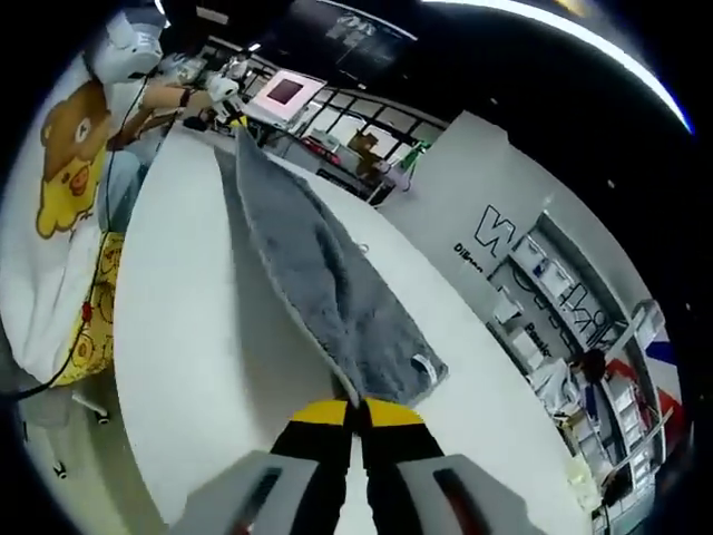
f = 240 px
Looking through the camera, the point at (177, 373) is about 12 cm away.
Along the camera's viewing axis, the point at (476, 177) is 253 cm out.
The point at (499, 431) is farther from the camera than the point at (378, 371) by 9 cm.
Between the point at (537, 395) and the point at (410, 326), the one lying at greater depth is the point at (537, 395).
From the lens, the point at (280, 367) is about 19 cm away.
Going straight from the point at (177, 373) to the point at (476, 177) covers 326 cm.
